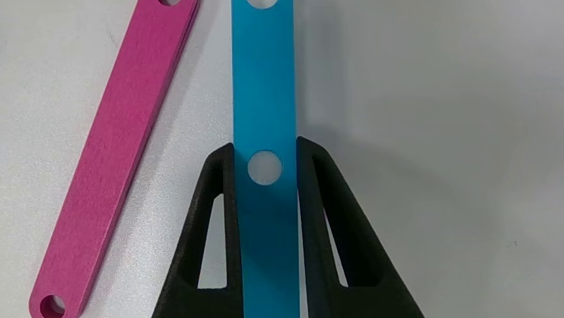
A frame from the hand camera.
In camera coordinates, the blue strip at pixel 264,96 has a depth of 5 in.
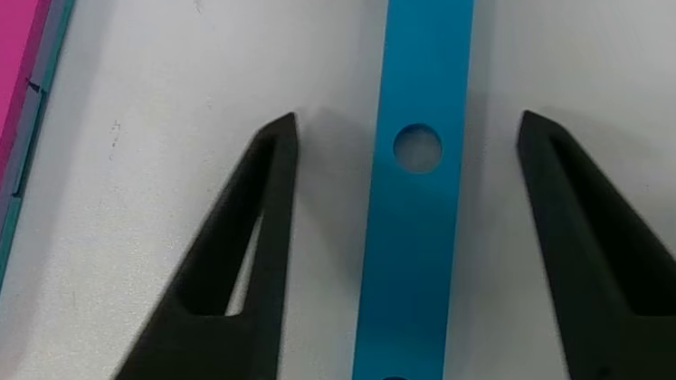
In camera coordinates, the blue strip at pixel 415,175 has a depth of 4 in.
